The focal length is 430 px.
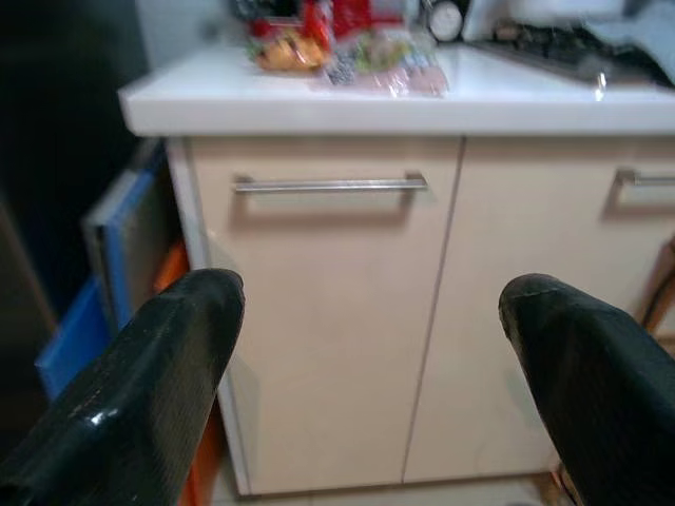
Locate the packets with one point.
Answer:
(348,47)

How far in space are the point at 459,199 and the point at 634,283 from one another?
28.3 centimetres

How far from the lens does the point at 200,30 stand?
873mm

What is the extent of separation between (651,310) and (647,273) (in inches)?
2.35

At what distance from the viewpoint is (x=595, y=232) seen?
1.679 ft

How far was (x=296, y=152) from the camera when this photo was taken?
424mm

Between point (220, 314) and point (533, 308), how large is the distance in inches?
2.54

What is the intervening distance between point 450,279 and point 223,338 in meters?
0.480

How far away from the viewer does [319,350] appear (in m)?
0.590

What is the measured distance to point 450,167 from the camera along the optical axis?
45.2 centimetres

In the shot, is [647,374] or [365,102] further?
[365,102]

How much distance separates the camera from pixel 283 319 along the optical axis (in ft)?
1.805

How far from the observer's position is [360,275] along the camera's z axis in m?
0.523

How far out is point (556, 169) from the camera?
462 millimetres

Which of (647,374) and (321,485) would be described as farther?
(321,485)

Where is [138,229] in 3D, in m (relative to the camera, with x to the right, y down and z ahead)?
(-0.222, -0.027, 0.469)

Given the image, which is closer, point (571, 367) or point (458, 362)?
point (571, 367)

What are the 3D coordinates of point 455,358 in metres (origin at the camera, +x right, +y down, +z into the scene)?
(0.165, 0.153, 0.625)
